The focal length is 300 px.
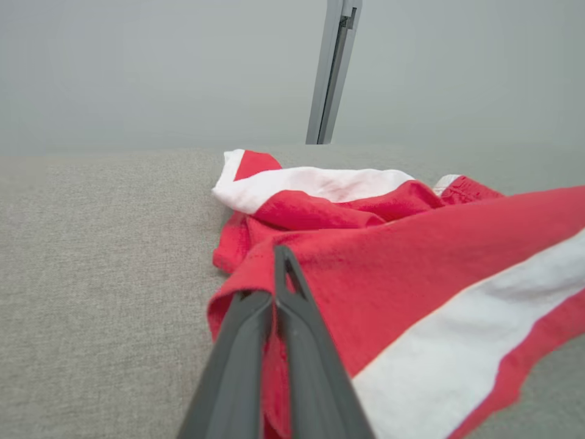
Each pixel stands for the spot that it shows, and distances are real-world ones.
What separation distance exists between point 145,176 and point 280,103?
419mm

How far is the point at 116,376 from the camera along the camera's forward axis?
0.123 m

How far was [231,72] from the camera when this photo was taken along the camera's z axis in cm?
55.4

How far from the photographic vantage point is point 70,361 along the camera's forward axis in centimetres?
12.5

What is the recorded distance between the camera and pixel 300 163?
12.53 inches

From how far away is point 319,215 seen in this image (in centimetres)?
18.4

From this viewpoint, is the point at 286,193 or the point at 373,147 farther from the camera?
the point at 373,147

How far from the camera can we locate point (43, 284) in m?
0.155

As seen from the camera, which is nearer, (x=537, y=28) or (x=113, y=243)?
(x=113, y=243)

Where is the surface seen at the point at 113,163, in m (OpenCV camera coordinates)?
(-0.175, -0.055, 0.283)

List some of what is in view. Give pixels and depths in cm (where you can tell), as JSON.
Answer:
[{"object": "garment", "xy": [437, 256]}, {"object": "counter", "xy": [41, 274], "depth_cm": 16.0}]

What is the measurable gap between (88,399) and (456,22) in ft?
2.676

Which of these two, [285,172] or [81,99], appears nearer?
[285,172]

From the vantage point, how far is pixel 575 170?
0.425 metres

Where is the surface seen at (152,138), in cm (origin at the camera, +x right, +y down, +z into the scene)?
(-27.6, -16.1, 57.7)

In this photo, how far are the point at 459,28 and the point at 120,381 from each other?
81.0 centimetres

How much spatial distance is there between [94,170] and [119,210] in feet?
0.279

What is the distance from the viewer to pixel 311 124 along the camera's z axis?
0.671 meters
